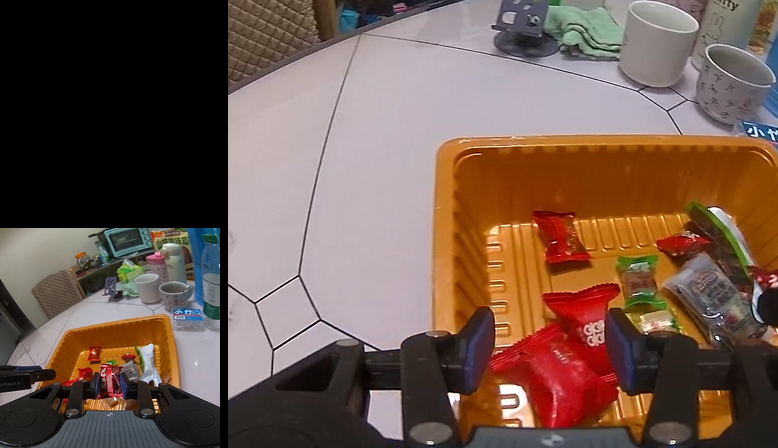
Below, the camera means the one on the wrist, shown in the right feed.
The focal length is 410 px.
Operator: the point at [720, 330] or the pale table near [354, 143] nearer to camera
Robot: The point at [720, 330]
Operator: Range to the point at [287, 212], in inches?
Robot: Approx. 13.0 in
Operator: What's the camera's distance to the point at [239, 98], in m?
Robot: Approx. 0.442 m
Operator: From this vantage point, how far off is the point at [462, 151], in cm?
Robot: Approx. 27.7 cm
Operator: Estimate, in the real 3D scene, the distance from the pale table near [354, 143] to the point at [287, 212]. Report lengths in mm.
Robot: Approx. 97 mm
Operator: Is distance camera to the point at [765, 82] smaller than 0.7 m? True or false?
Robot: True
